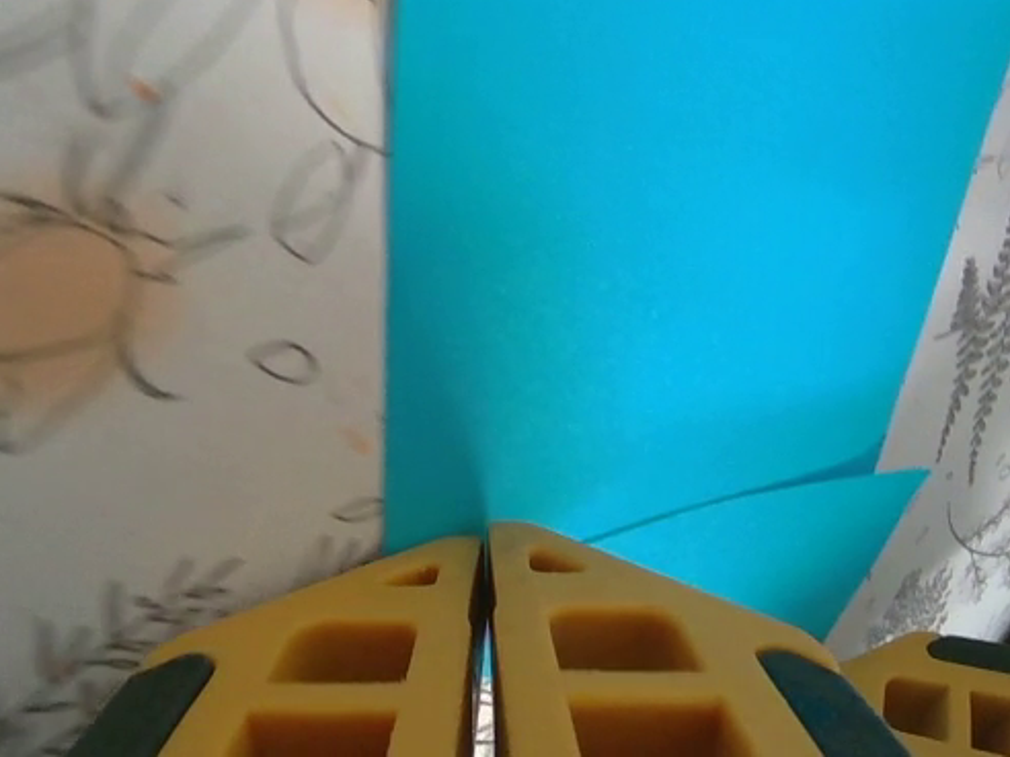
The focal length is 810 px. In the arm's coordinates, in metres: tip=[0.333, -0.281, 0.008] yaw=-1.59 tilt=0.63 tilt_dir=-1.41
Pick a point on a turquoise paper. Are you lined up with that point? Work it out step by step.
Turquoise paper: pixel (711, 9)
Where the gripper would land if it went straight down: (475, 562)
Gap right in the picture ≈ 0.031 m
Gap up in the picture ≈ 0.061 m
Picture right, in the arm's axes = (cos(yaw), sin(yaw)) = (cos(-1.59), sin(-1.59)) = (-0.019, -1.000)
Picture up, in the arm's axes = (-sin(yaw), cos(yaw)) = (1.000, -0.019)
Move = gap right × picture right + gap up × picture up = 0.031 × (-0.019, -1.000) + 0.061 × (1.000, -0.019) = (0.060, -0.032) m
New position = tip + move = (0.333, -0.281) + (0.060, -0.032) = (0.393, -0.313) m
Length of the move = √(0.060² + (-0.032)²) = 0.068 m
Lined up (within 0.02 m)? 0.068 ≥ 0.02, so no
